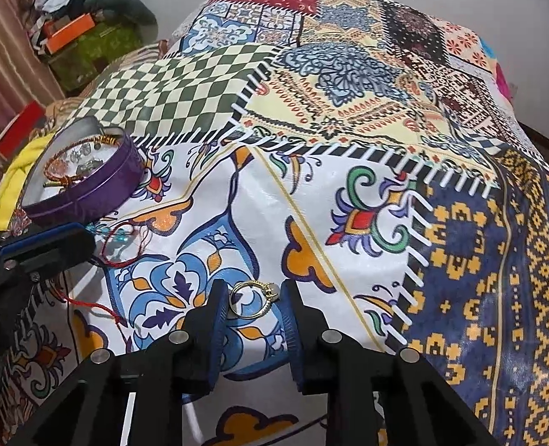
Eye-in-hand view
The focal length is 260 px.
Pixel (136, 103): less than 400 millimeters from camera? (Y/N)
Y

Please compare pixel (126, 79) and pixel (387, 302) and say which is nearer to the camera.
pixel (387, 302)

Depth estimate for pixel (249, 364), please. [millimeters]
100

